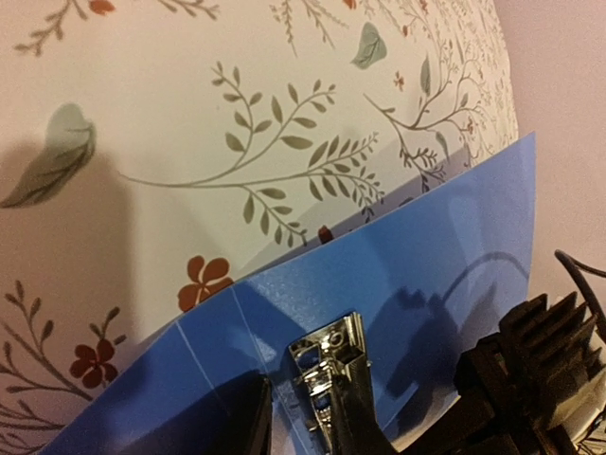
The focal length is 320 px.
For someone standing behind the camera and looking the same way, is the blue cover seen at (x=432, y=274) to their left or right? right
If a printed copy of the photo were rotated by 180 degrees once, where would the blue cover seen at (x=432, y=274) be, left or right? left
